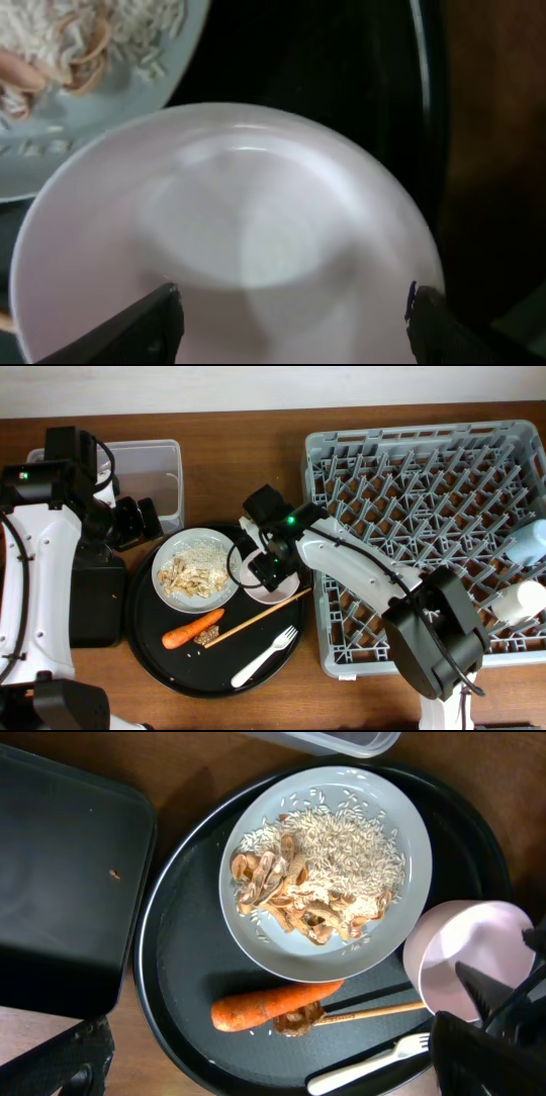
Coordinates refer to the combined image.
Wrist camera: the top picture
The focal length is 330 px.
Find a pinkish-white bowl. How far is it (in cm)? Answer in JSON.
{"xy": [230, 233], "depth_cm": 13.2}
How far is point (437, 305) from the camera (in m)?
0.08
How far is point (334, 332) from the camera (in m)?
0.14
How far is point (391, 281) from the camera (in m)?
0.11
